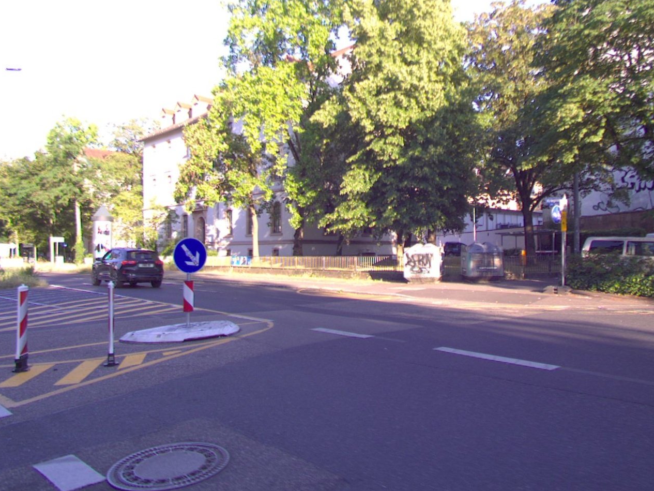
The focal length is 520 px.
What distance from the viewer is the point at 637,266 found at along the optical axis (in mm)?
16036

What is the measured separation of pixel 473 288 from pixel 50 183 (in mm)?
38817

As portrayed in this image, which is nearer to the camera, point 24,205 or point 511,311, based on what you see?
point 511,311

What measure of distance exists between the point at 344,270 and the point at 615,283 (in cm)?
1660

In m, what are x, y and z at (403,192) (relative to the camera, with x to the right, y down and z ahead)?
(3.60, -2.40, 23.84)

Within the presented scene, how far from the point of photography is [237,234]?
45.5 m

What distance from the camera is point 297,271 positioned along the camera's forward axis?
29279mm

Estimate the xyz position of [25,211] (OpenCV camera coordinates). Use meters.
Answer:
(-29.61, -3.25, 53.32)

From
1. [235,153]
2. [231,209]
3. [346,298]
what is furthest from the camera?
[231,209]

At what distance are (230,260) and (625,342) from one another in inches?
1571

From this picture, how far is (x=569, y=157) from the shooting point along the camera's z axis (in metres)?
17.6

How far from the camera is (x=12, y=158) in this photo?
75861 millimetres

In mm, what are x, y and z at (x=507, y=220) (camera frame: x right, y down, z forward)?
(26964, -3669, 74737)

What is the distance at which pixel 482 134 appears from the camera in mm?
25250

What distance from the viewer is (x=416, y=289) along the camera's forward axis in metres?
21.3

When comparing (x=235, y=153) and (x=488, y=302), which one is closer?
(x=488, y=302)

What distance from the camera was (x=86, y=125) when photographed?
81.3 metres

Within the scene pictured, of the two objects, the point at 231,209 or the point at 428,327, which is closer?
the point at 428,327

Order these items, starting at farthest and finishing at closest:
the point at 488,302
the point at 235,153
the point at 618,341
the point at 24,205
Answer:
the point at 24,205 → the point at 235,153 → the point at 488,302 → the point at 618,341

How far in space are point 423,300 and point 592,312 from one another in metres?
5.63

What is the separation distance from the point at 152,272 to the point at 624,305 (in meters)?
16.6

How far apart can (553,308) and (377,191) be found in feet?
40.1

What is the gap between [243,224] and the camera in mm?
44743
